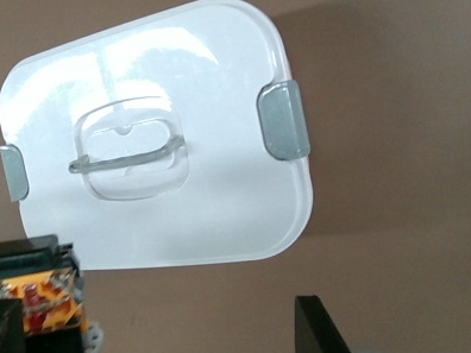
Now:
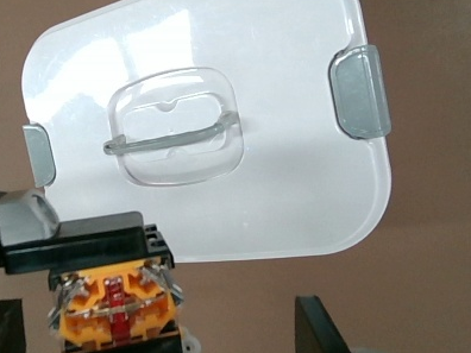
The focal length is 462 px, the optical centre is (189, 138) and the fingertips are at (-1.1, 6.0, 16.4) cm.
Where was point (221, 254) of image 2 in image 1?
[173, 260]
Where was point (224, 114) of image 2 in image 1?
[172, 138]
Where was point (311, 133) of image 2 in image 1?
[243, 155]
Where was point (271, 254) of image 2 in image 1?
[214, 259]
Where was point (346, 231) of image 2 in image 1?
[274, 238]
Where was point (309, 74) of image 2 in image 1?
[241, 104]
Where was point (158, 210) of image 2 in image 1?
[118, 222]
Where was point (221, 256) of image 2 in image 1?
[174, 261]
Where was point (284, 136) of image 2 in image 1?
[222, 157]
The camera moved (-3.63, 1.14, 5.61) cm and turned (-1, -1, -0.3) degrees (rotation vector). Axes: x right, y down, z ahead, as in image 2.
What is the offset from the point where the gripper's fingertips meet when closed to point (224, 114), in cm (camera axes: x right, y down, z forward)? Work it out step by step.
In image 1: (172, 138)
Lens distortion: small
Without the rotation = (172, 138) rotated by (1, 1, 0.3) degrees = (180, 130)
Disparity in x = 180 - 224 = -44 px
Pixels from centre = 180 - 189 = -9 px
Depth = (focal length * move right - pixels from centre * move ahead) / disparity = (462 * (-3.63) - (-9) * 5.61) / (-44) = (-1677.06 - (-50.49)) / (-44) = -1626.57 / (-44) = 37.0 cm
Right of the camera = (x - centre x) * depth / focal length = (224 - 189) * 37.0 / 462 = 2.8 cm
Down from the camera = (y - centre y) * depth / focal length = (114 - 138) * 37.0 / 462 = -1.9 cm
Offset = (right, down, depth) - fingertips = (2.8, -1.9, 37.0) - (-1.1, 6.0, 16.4) = (3.9, -7.9, 20.6) cm
Between the fingers? no
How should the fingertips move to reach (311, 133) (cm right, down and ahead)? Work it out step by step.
In image 1: (243, 155)
Lens distortion: small
Without the rotation = (243, 155) rotated by (1, 1, 0.3) degrees = (251, 147)
Disparity in x = 251 - 311 = -60 px
Pixels from centre = 251 - 189 = 62 px
Depth = (focal length * move right - pixels from centre * move ahead) / disparity = (462 * (-3.63) - 62 * 5.61) / (-60) = (-1677.06 - 347.82) / (-60) = -2024.88 / (-60) = 33.7 cm
Right of the camera = (x - centre x) * depth / focal length = (311 - 189) * 33.7 / 462 = 8.9 cm
Down from the camera = (y - centre y) * depth / focal length = (133 - 138) * 33.7 / 462 = -0.4 cm
Offset = (right, down, depth) - fingertips = (8.9, -0.4, 33.7) - (-1.1, 6.0, 16.4) = (10.0, -6.4, 17.3) cm
Between the fingers? no
